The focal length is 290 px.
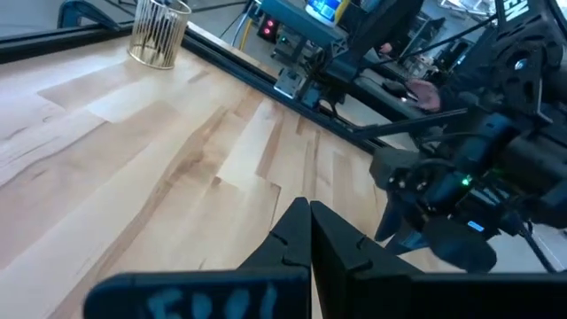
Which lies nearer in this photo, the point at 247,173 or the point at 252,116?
the point at 247,173

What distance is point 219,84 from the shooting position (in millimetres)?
556

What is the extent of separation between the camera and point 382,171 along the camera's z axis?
0.30 metres

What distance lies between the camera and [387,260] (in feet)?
0.21

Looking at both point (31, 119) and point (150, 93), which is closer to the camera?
point (31, 119)

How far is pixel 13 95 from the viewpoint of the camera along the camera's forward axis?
298 mm

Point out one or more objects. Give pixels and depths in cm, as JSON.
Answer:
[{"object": "cup", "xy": [160, 40], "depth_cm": 46.9}]

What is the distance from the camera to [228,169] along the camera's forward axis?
378 mm

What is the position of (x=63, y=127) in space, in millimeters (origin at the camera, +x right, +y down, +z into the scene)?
(-234, -37, 299)

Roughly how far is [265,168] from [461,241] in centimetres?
25.7

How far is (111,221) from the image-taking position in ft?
0.81

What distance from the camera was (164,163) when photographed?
13.01 inches

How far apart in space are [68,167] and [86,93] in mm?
136

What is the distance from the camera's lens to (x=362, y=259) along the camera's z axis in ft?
0.21

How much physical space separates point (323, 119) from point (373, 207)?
0.24m

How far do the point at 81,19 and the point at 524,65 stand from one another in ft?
1.98

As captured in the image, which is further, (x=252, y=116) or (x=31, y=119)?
(x=252, y=116)

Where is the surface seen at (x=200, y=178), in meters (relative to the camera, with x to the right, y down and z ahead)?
(-0.102, 0.019, 0.342)
